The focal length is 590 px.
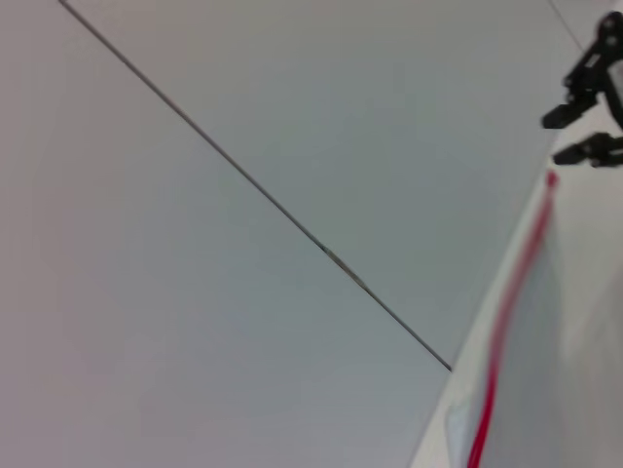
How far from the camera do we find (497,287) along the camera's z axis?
0.54m

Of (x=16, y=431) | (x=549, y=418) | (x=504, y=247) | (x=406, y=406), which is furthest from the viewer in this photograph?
(x=504, y=247)

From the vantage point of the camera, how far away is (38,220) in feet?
1.10

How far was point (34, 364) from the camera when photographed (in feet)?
1.08

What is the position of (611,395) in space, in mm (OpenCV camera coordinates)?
(198, 102, 386)

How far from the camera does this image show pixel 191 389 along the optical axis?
384 millimetres

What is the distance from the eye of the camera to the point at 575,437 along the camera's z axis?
15.17 inches

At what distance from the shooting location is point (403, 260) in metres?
0.49

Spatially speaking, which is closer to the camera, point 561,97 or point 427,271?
point 427,271

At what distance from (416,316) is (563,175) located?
0.689ft

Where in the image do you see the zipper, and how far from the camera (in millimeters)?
(501,332), 494 millimeters

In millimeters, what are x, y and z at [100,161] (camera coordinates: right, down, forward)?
(-121, -45, 355)

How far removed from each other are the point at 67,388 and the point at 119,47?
0.20 meters

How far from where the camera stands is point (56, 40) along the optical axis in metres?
0.34

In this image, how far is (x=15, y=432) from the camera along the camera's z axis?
32.1 centimetres

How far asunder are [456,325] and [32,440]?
1.123 ft

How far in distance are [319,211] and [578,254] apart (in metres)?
0.22

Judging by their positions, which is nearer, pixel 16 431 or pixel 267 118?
pixel 16 431
